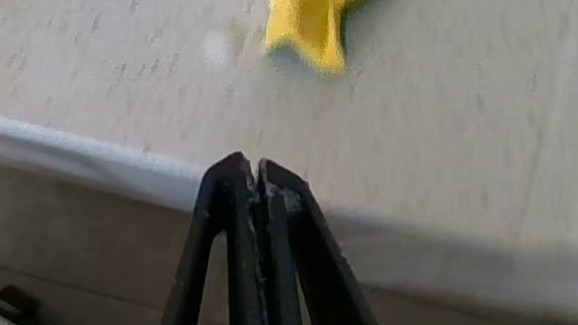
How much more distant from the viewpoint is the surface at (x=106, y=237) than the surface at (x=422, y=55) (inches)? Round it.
Along the optical axis, the surface at (x=106, y=237) lies beyond the surface at (x=422, y=55) by 32 inches.

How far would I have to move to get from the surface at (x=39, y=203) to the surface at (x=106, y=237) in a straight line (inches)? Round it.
As the crow flies, the surface at (x=39, y=203) to the surface at (x=106, y=237) is 5 inches.

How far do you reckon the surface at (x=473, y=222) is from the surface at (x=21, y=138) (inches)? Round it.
Straight-line distance, the surface at (x=473, y=222) to the surface at (x=21, y=138): 7 inches.

